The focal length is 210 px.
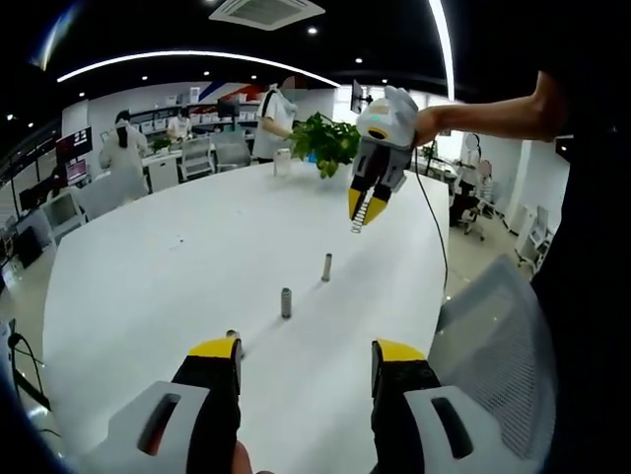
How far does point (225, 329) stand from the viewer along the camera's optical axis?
11.00 inches

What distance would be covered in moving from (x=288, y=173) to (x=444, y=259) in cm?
83.4

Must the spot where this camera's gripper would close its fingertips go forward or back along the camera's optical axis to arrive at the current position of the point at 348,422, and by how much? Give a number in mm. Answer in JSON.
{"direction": "forward", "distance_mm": 61}

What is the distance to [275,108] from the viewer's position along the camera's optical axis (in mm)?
1321

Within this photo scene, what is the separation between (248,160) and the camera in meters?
2.19

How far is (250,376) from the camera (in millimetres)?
222

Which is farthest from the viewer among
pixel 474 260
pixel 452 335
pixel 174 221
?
pixel 474 260

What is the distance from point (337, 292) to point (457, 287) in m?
1.74

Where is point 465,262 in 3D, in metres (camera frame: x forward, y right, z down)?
(1.859, 1.737, 0.180)

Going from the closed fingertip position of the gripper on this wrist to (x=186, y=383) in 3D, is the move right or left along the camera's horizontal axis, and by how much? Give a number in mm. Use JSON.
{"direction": "left", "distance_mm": 51}

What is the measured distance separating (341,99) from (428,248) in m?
6.25

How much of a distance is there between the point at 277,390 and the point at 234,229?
1.403 ft

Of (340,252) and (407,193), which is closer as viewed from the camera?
(340,252)

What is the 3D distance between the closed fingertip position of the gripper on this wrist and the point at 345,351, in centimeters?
18.2

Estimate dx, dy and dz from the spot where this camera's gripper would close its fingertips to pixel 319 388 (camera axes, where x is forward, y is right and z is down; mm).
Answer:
(101, 8, 118)

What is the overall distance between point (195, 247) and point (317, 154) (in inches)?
21.97

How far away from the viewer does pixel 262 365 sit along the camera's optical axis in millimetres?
238

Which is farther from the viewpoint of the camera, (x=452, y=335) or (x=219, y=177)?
(x=219, y=177)

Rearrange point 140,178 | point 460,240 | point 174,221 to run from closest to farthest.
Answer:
1. point 174,221
2. point 140,178
3. point 460,240

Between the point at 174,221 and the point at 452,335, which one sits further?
the point at 174,221

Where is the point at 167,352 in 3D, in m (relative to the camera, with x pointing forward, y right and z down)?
(0.223, -0.209, 0.155)

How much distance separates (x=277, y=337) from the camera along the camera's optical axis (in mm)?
280

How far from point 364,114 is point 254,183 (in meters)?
0.78

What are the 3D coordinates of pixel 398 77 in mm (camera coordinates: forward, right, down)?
(3721, 2287, -4357)

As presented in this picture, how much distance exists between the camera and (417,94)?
157.01 inches

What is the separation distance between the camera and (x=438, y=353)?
286 mm

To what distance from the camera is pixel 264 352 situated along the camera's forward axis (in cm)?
25.6
